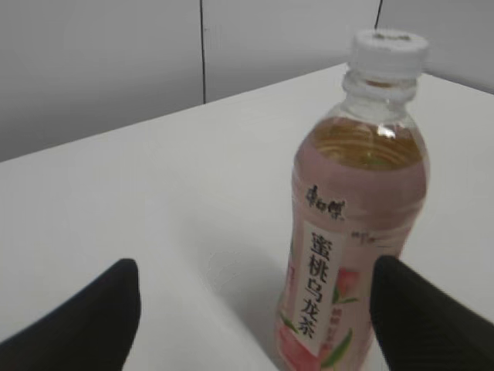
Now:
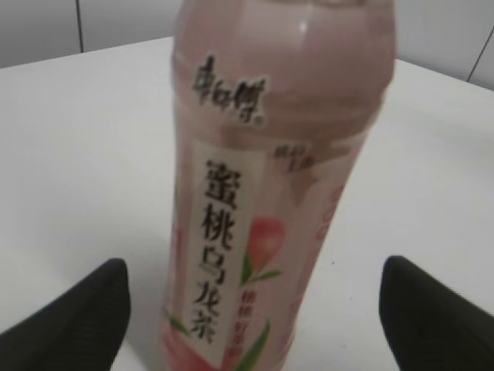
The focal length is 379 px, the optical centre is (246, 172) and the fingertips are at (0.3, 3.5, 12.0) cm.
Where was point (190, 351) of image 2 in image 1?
[297, 342]
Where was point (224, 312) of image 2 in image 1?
[320, 320]
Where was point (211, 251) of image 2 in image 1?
[313, 282]
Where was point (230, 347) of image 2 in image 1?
[324, 343]
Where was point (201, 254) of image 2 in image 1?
[307, 282]
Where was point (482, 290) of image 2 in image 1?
out of view
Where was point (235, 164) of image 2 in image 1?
[328, 237]
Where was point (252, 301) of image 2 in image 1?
[339, 315]
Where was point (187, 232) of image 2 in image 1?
[298, 268]
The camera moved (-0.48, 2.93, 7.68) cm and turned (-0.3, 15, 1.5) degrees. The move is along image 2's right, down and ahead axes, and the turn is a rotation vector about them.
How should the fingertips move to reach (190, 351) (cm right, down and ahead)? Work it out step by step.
In image 1: (297, 342)
Lens distortion: small, but the parallax is too slight for a reliable depth
Depth by eye ~ 13.9 cm
Right of the camera = (x - centre x) * depth / focal length = (190 - 246) * 13.9 / 379 = -2.1 cm
Down from the camera = (y - centre y) * depth / focal length = (351 - 172) * 13.9 / 379 = 6.6 cm
Offset = (right, down, depth) - fingertips = (-2.1, 6.6, 13.9) - (0.3, 3.5, 12.0) = (-2.4, 3.1, 1.9) cm
Between the fingers? no
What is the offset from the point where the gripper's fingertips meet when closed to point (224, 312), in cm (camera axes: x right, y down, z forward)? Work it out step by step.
In image 1: (320, 320)
Lens distortion: small
Without the rotation = (320, 320) rotated by (0.3, -15, -1.5) degrees = (224, 314)
Parallax in y = 314 - 312 = 2 px, too small to triangulate
Depth by eye ~ 12.2 cm
Right of the camera = (x - centre x) * depth / focal length = (224 - 246) * 12.2 / 379 = -0.7 cm
Down from the camera = (y - centre y) * depth / focal length = (312 - 172) * 12.2 / 379 = 4.5 cm
Offset = (right, down, depth) - fingertips = (-0.7, 4.5, 12.2) - (0.3, 3.5, 12.0) = (-1.0, 1.0, 0.2) cm
Between the fingers? yes
